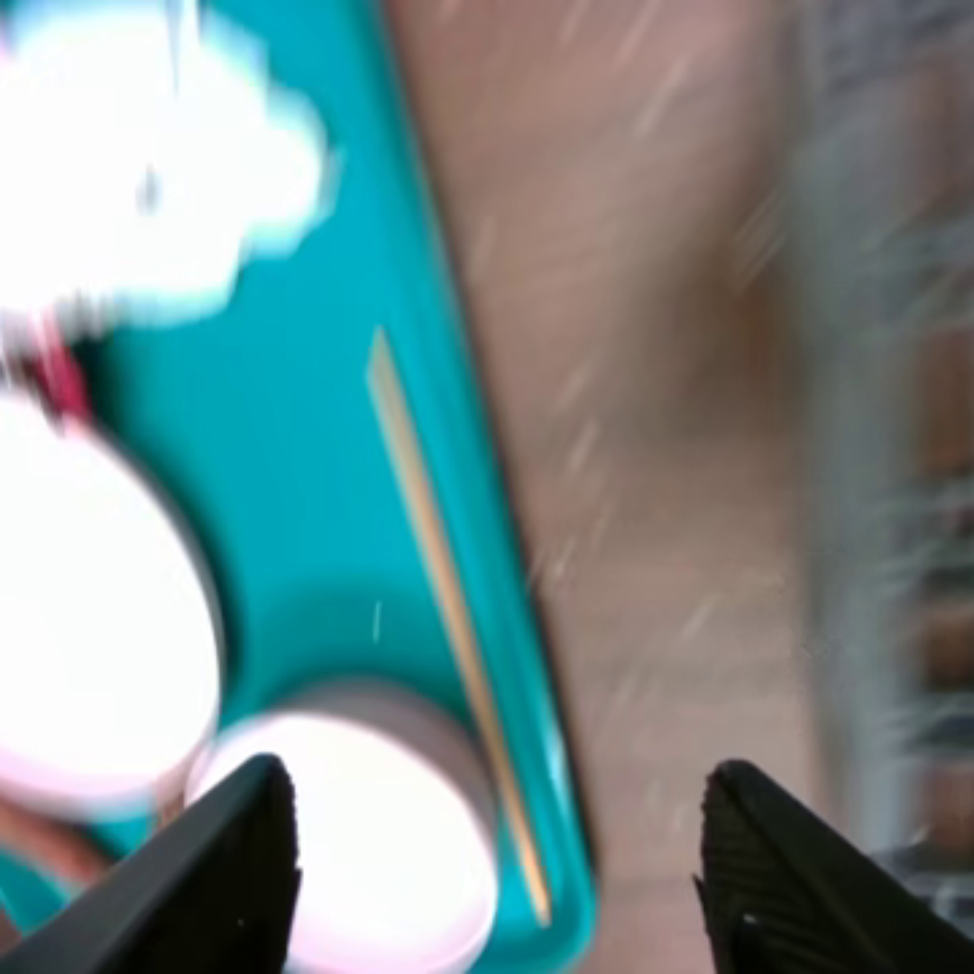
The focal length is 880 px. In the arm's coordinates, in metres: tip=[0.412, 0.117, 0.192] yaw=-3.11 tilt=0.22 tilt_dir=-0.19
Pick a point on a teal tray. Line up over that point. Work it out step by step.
Teal tray: at (228, 393)
Where the gripper would land: (635, 364)
Gap right in the image: about -0.143 m
Gap up in the image: about -0.019 m
Image right, in the arm's axes = (cos(yaw), sin(yaw)) = (cos(-3.11), sin(-3.11)) = (-1.000, -0.032)
Image up, in the arm's axes = (-sin(yaw), cos(yaw)) = (0.032, -1.000)
Move = gap right * image right + gap up * image up = -0.143 * (-1.000, -0.032) + (-0.019) * (0.032, -1.000) = (0.142, 0.024) m
Goal = tip + move = (0.412, 0.117) + (0.142, 0.024) = (0.554, 0.141) m
Distance to move = sqrt(0.142^2 + 0.024^2) = 0.144 m
Lined up before the move (within 0.02 m)? 0.144 >= 0.02, so no
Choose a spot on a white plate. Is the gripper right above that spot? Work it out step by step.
White plate: at (6, 564)
Where the gripper would land: (635, 364)
Gap right in the image: about -0.247 m
Gap up in the image: about -0.095 m
Image right, in the arm's axes = (cos(yaw), sin(yaw)) = (cos(-3.11), sin(-3.11)) = (-1.000, -0.032)
Image up, in the arm's axes = (-sin(yaw), cos(yaw)) = (0.032, -1.000)
Move = gap right * image right + gap up * image up = -0.247 * (-1.000, -0.032) + (-0.095) * (0.032, -1.000) = (0.244, 0.103) m
Goal = tip + move = (0.412, 0.117) + (0.244, 0.103) = (0.656, 0.220) m
Distance to move = sqrt(0.244^2 + 0.103^2) = 0.265 m
Lined up (within 0.02 m)? 0.265 >= 0.02, so no
